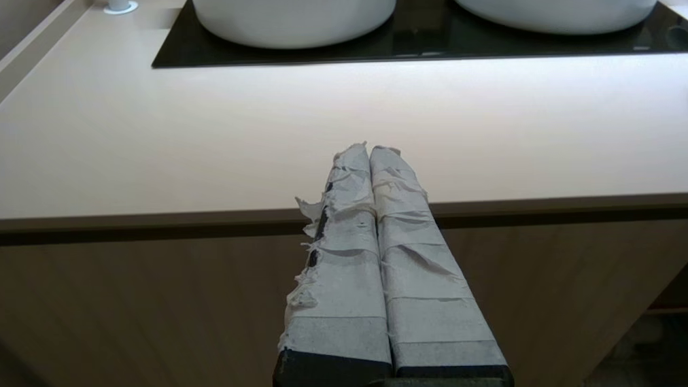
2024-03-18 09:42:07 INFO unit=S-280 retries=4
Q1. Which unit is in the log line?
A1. The log line gives the unit as S-280.

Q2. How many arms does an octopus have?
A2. An octopus has eight arms.

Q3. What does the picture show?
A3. A gripper with two fingers wrapped in pale, torn tape points toward a light countertop, with two pale pots on a black cooktop behind it.

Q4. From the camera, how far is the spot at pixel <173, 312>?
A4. ~51.2 centimetres

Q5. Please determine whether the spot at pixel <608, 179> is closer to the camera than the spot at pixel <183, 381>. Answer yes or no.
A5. yes

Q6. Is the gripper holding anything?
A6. No, the gripper's fingers are closed with nothing between them.

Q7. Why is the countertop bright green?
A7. The countertop isn't green; it is a pale off-white colour.

